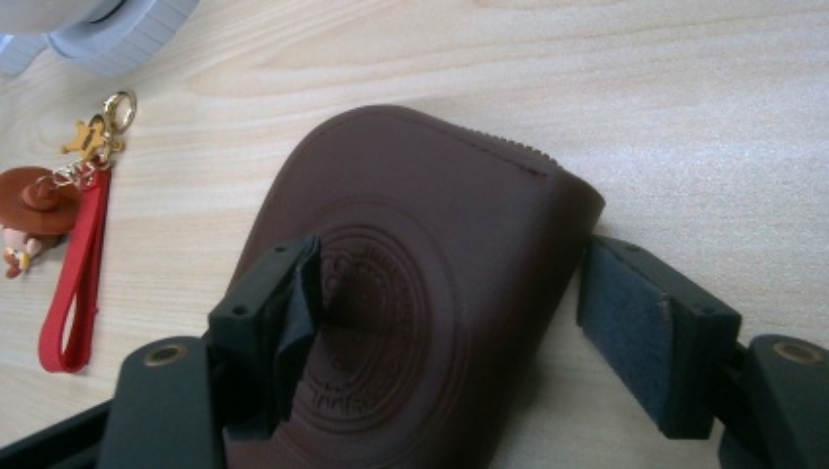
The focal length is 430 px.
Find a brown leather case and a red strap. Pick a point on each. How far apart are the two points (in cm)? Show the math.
Brown leather case: at (450, 217), depth ≈ 8.9 cm
Red strap: at (61, 358), depth ≈ 19.4 cm
Gap in the image plane ≈ 18.0 cm
Depth gap = 19.4 − 8.9 = 10.5 cm
Total distance = √(gap in the image plane² + depth gap²) = √(18.0² + 10.5²) = 20.8 cm
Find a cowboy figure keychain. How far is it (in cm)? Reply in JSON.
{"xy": [53, 200], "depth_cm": 21.3}
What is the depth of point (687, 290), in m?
0.069
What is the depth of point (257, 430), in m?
0.070
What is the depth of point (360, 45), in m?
0.157
